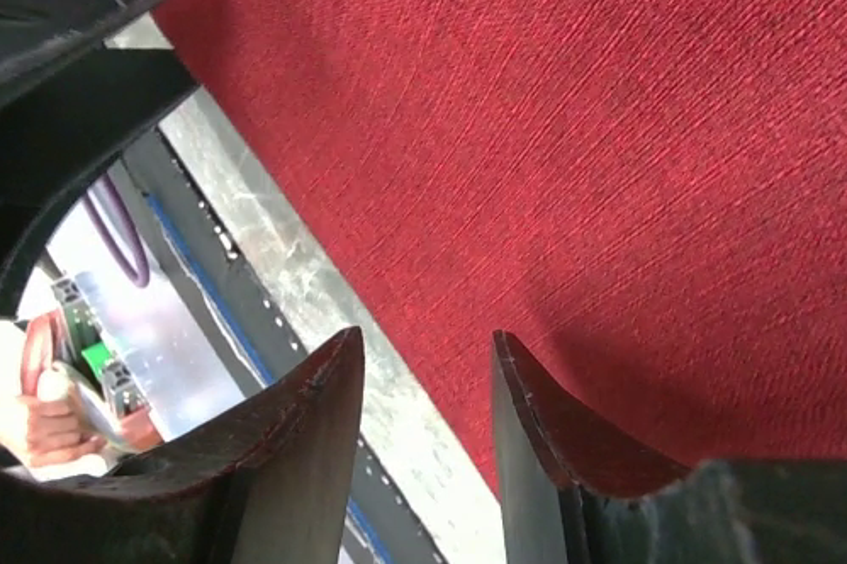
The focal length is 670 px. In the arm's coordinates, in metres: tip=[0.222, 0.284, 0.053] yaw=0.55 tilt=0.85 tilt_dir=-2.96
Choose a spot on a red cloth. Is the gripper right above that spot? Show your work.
Red cloth: pixel (635, 116)
Spot straight below the gripper: (521, 289)
Gap right in the image: about 0.025 m
Gap up in the image: about 0.053 m
Image right, in the arm's axes = (cos(yaw), sin(yaw)) = (cos(0.55), sin(0.55)) = (0.853, 0.523)
Image up, in the arm's axes = (-sin(yaw), cos(yaw)) = (-0.523, 0.853)
Move = gap right * image right + gap up * image up = 0.025 * (0.853, 0.523) + 0.053 * (-0.523, 0.853) = (-0.006, 0.058) m
Target = tip + move = (0.222, 0.284) + (-0.006, 0.058) = (0.216, 0.342) m
Distance to move = sqrt((-0.006)^2 + 0.058^2) = 0.058 m
Lined up (within 0.02 m)? 0.058 >= 0.02, so no
